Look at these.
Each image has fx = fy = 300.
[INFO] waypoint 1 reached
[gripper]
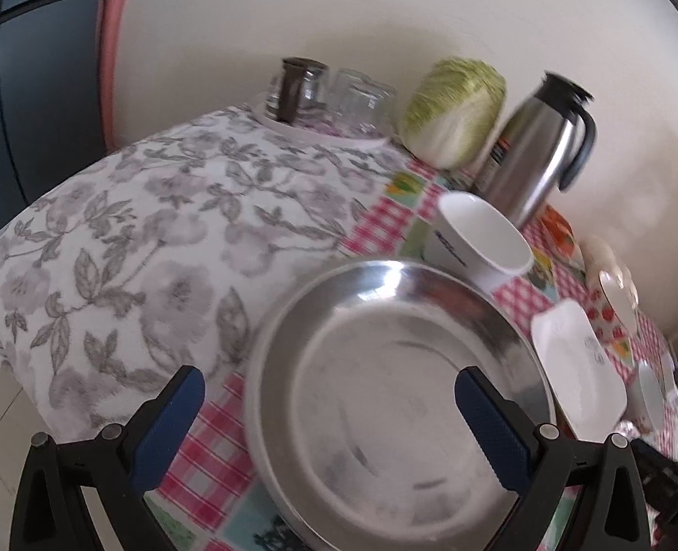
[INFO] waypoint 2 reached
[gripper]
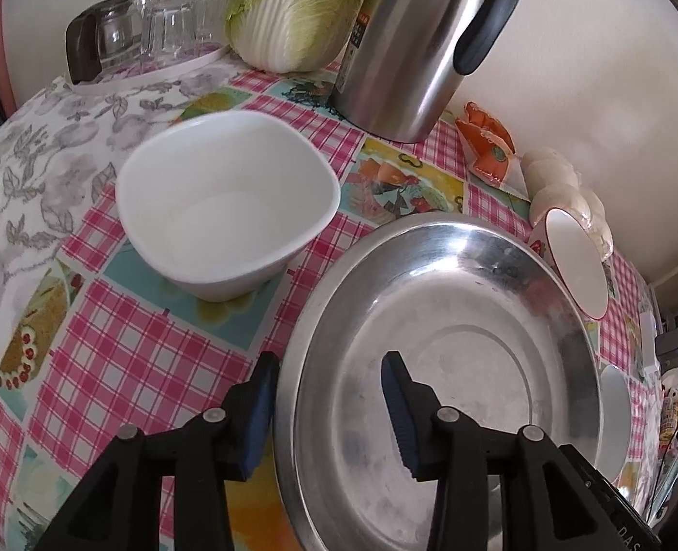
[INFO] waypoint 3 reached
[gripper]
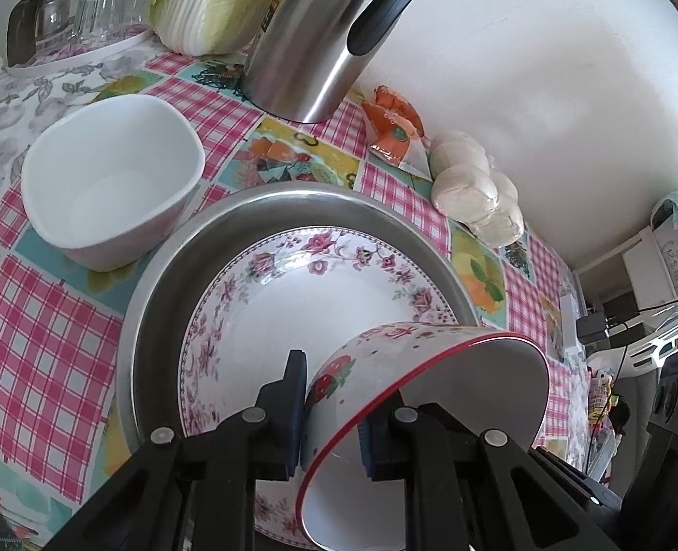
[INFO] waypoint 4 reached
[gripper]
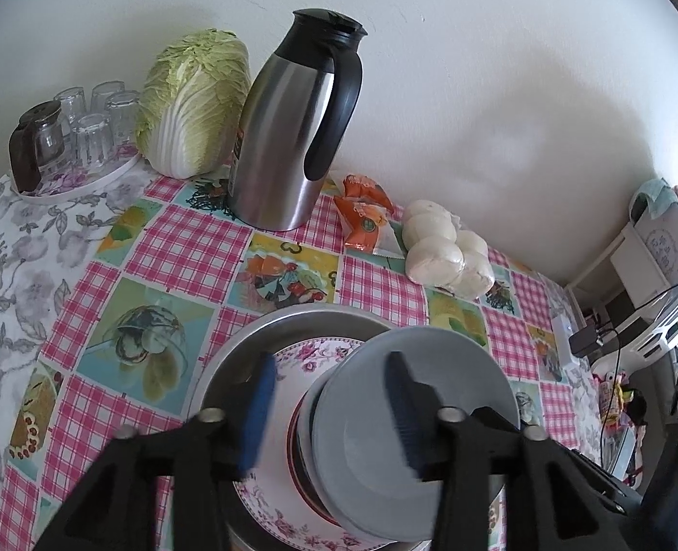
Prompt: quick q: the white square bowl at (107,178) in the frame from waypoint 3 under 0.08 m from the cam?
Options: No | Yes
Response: No

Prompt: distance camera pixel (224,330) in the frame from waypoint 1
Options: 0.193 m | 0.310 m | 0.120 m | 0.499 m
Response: 0.193 m

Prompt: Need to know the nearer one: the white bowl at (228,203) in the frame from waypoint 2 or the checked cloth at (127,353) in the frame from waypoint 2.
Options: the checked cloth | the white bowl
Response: the checked cloth

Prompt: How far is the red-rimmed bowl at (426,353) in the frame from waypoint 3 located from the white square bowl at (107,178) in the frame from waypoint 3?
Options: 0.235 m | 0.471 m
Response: 0.235 m

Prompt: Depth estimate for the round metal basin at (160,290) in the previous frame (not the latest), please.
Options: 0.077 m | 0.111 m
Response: 0.111 m

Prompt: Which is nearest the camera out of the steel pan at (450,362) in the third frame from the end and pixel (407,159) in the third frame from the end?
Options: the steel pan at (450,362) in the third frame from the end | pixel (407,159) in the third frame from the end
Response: the steel pan at (450,362) in the third frame from the end

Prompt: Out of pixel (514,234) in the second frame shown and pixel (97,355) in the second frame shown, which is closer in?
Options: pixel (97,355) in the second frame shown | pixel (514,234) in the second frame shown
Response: pixel (97,355) in the second frame shown

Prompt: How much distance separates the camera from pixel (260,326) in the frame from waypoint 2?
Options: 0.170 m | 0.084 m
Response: 0.170 m

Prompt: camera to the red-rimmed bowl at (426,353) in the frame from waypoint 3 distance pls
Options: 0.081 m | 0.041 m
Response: 0.081 m

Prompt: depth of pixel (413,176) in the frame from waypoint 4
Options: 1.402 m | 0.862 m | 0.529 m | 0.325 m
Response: 0.529 m

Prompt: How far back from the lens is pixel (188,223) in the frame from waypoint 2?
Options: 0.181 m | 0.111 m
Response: 0.181 m

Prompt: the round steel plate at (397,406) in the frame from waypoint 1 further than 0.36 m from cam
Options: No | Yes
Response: No

